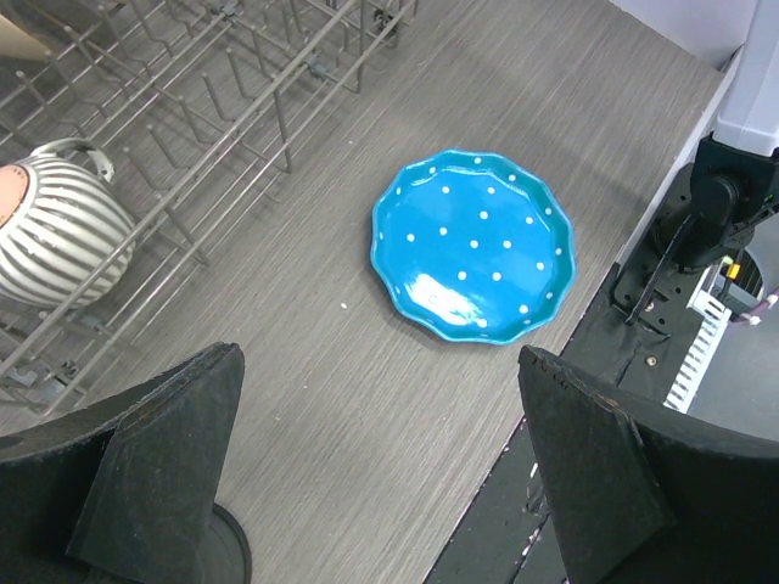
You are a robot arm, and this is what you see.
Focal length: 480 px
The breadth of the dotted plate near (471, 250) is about 19.2 cm.
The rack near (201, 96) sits 47.8 cm from the camera.
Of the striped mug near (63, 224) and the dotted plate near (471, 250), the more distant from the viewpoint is the dotted plate.
